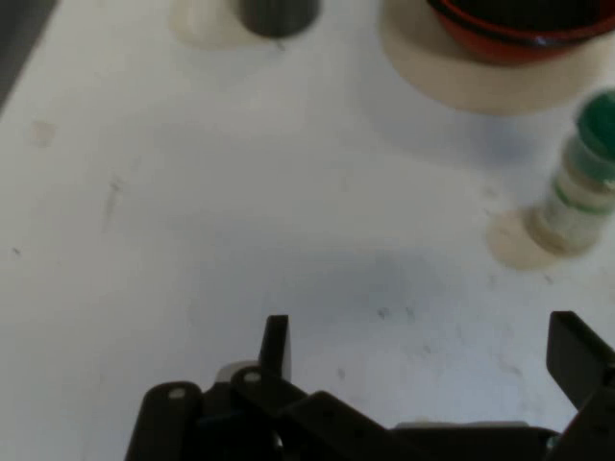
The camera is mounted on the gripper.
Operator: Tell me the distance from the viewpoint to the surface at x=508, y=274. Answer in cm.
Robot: 33
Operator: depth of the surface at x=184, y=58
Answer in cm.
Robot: 43
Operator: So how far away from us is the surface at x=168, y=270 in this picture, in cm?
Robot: 36
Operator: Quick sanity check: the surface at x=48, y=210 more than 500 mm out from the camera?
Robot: No
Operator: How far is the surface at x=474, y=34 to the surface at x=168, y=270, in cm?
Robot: 23
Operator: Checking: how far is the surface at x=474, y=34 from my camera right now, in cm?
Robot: 35
